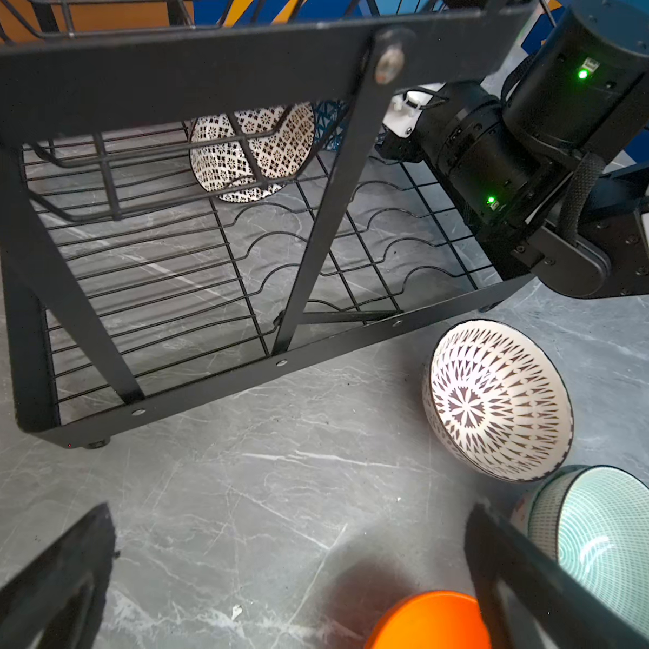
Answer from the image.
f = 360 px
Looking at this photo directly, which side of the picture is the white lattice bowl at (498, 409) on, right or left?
right
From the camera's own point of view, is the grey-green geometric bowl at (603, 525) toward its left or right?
right
